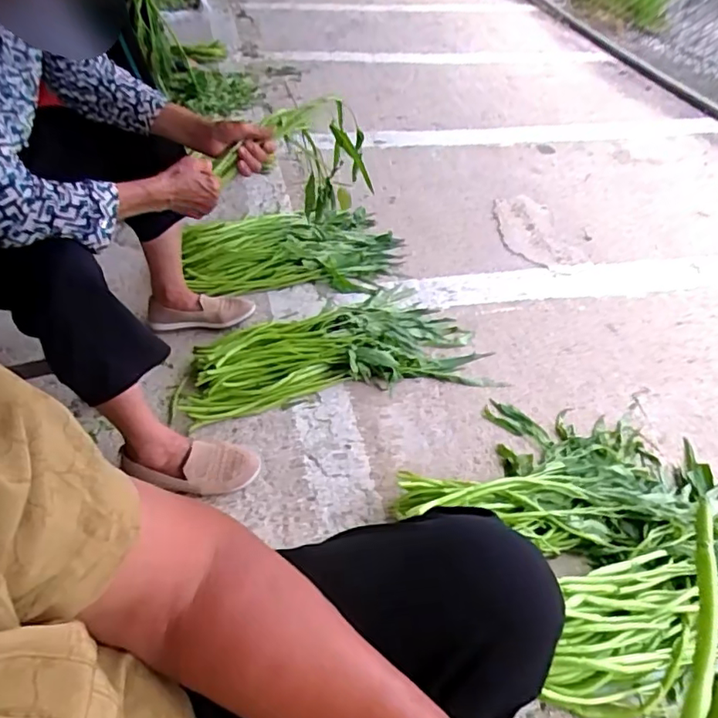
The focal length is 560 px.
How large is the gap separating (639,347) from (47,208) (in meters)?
1.12

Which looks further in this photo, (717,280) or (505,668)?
(717,280)

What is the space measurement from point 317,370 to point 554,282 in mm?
657

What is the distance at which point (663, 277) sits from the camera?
139.2cm

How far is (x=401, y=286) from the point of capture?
4.445ft

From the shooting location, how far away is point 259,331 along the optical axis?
1.19 m

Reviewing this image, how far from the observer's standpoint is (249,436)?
1022 mm

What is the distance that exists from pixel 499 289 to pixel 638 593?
0.78m

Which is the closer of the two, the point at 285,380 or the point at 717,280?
the point at 285,380

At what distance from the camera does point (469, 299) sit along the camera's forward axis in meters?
1.33

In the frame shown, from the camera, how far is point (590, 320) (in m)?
1.26

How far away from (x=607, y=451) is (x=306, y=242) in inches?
33.03

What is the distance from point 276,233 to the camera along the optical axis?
4.585 feet

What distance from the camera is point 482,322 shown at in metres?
1.25

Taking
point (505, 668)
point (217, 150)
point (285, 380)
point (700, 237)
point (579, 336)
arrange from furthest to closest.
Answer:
1. point (700, 237)
2. point (579, 336)
3. point (285, 380)
4. point (217, 150)
5. point (505, 668)

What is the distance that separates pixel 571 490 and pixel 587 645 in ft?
0.82

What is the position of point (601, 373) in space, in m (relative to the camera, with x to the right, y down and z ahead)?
(0.490, 0.029, 1.134)

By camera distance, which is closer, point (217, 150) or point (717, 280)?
point (217, 150)

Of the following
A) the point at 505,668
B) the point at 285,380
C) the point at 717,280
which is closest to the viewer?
the point at 505,668

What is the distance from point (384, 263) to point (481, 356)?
0.39m

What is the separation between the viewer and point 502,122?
2459 mm

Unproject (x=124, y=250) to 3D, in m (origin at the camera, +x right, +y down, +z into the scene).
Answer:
(-0.579, -0.268, 1.387)

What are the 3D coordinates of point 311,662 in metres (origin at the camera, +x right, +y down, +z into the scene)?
(-0.025, 0.159, 0.295)
